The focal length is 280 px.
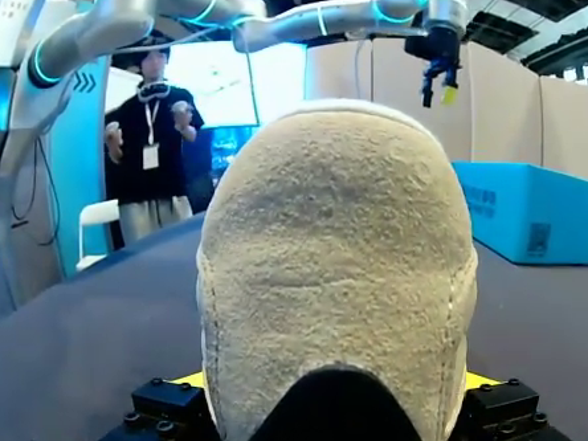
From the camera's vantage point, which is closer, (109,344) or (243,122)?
(109,344)

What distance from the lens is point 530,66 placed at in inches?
116.04

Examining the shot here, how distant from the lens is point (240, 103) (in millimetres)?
1766

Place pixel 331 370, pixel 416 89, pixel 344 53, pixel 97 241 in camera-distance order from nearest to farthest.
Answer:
pixel 331 370 → pixel 416 89 → pixel 344 53 → pixel 97 241

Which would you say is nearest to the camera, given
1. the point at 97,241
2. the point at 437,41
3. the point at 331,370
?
the point at 331,370

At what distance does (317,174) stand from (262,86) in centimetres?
197.8

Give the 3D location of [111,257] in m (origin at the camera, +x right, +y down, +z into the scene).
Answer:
(-0.309, 0.047, 0.395)

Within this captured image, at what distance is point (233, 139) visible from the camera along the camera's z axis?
7.379 ft

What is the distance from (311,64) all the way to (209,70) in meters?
0.749

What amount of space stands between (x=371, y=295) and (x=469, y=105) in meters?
1.951

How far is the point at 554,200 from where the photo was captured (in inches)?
10.20

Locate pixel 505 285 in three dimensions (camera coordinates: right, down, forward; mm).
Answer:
(226, 63, 231)

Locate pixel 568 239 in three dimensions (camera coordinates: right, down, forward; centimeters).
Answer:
(40.2, 0.6, 26.3)

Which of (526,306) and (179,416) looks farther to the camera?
(526,306)

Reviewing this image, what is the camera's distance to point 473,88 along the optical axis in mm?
1409

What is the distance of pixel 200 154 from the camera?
2088mm

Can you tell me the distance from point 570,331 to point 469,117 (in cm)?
179.2

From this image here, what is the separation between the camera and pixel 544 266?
27.2 cm

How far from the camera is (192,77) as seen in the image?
1.655 metres

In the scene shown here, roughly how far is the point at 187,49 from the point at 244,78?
49.9cm

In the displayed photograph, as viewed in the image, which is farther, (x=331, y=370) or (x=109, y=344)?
(x=109, y=344)

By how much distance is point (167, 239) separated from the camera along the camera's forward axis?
49.4 cm

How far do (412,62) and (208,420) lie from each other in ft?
6.848
